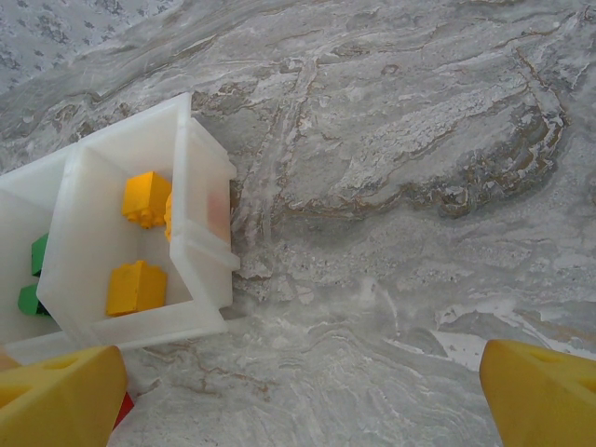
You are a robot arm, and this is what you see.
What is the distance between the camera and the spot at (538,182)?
Around 0.233 meters.

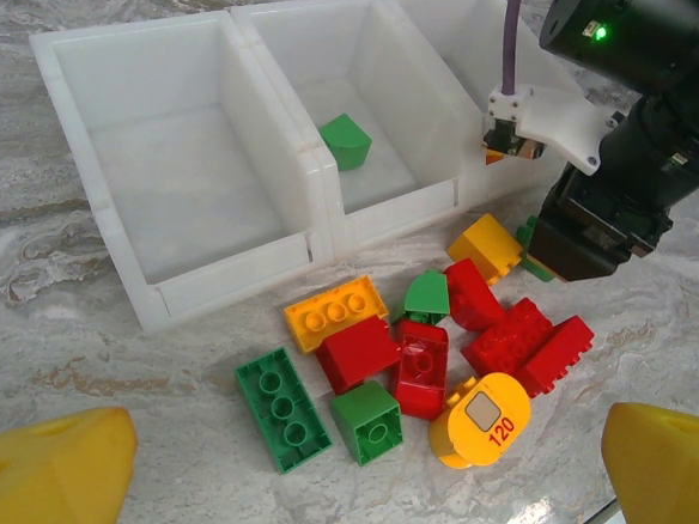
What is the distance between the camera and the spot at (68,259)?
Around 0.297 meters.

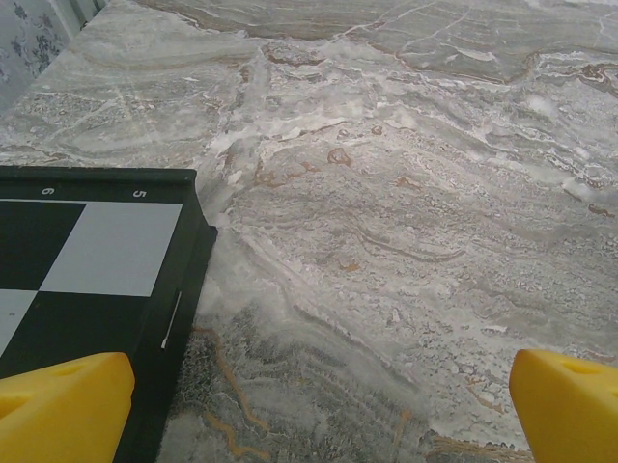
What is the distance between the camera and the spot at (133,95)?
Around 0.269 meters.

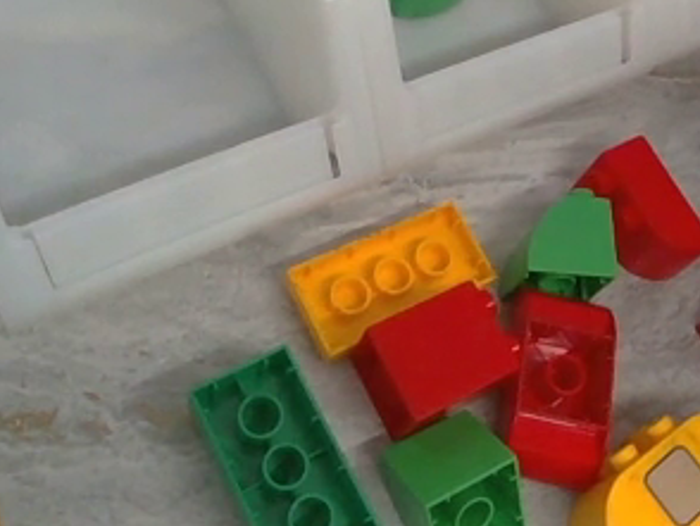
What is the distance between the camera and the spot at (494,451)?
Around 0.278 meters.

